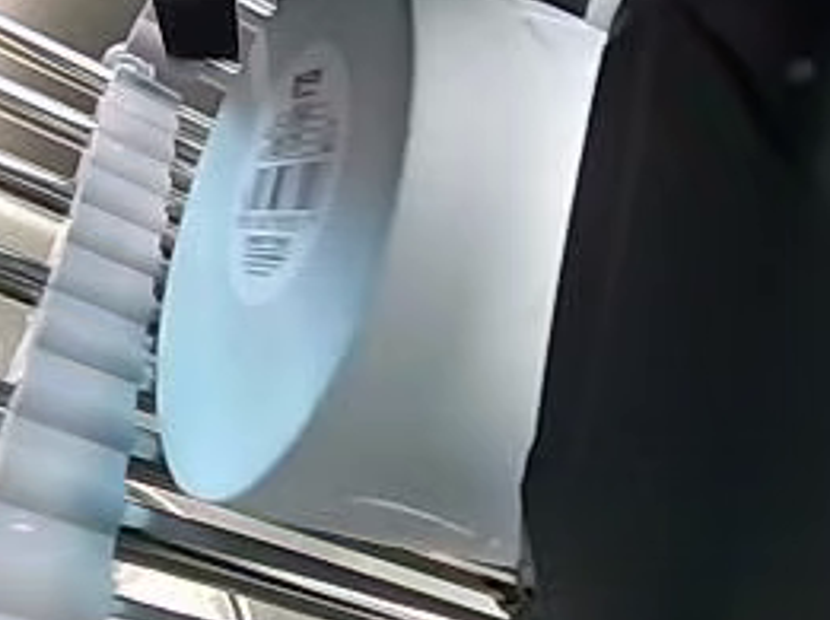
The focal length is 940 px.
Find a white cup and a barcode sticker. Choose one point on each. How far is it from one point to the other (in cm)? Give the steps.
White cup: at (370, 246), depth ≈ 8.4 cm
Barcode sticker: at (284, 192), depth ≈ 10.4 cm
Gap across the image ≈ 1.1 cm
Depth gap = 10.4 − 8.4 = 2.0 cm
Total distance = √(gap across the image² + depth gap²) = √(1.1² + 2.0²) = 2.3 cm
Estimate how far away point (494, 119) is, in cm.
8.6
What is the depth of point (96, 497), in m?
0.11
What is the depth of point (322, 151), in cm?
9.8
